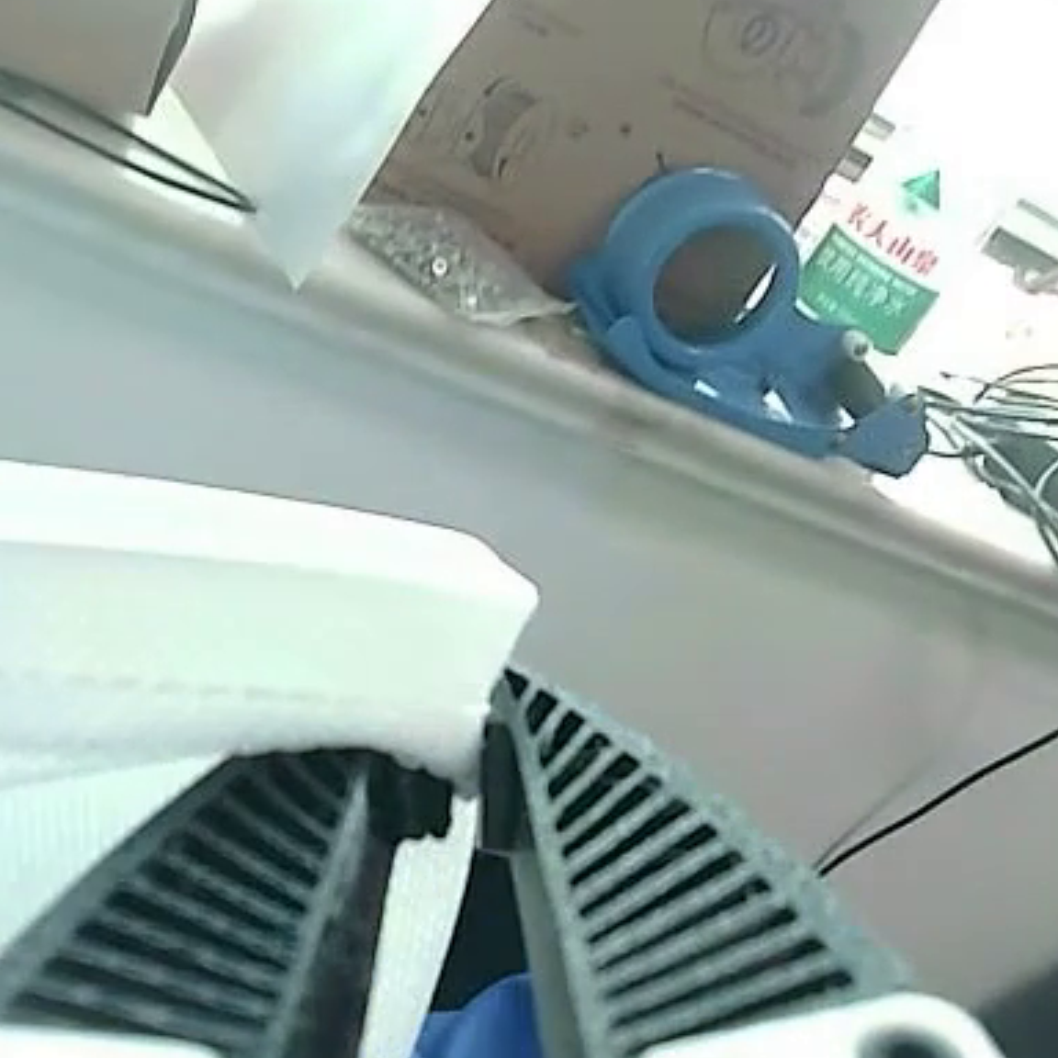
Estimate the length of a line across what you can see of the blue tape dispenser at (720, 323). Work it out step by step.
True size: about 14.7 cm
Edge pixels: (629, 200), (820, 456)
Size in pixels = sqrt((820 - 629)^2 + (456 - 200)^2) = 319 px
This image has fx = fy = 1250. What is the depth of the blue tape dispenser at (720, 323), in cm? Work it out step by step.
Distance = focal length * true size / size in pixels = 1250 * 14.7 / 319 = 57.6 cm
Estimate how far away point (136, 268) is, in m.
0.447
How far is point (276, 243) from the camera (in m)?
0.438
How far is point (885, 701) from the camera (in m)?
0.651
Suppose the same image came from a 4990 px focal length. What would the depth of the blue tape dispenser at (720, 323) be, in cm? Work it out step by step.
Distance = focal length * true size / size in pixels = 4990 * 14.7 / 319 = 229.9 cm
